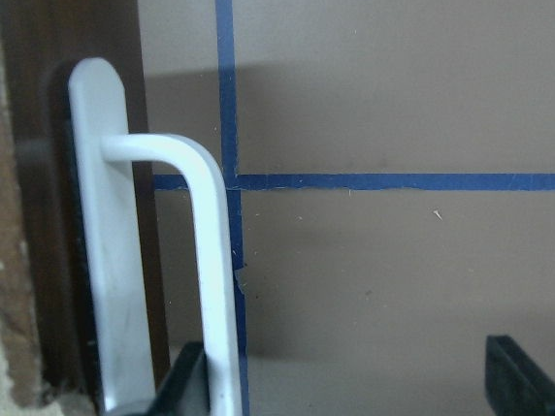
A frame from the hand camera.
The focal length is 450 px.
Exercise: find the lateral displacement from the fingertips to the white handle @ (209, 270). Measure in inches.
1.7 left
